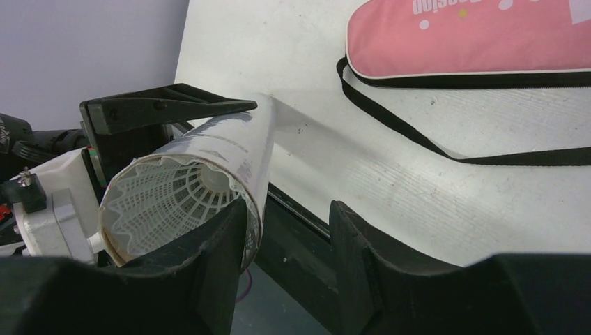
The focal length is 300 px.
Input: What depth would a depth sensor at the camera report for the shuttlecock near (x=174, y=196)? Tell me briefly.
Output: It's roughly 16.8 centimetres from the lens.
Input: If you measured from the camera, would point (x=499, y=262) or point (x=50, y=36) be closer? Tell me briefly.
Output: Closer: point (x=499, y=262)
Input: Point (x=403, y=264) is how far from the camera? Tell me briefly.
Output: Maybe 6.8 centimetres.
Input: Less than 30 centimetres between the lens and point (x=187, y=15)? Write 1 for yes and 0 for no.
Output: 0
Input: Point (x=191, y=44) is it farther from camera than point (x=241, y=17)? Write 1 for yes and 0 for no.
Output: 1
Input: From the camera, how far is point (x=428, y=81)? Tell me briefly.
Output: Maybe 35.1 centimetres.
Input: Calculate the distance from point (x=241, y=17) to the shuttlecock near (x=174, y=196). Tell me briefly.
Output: Somewhere around 45.9 centimetres.
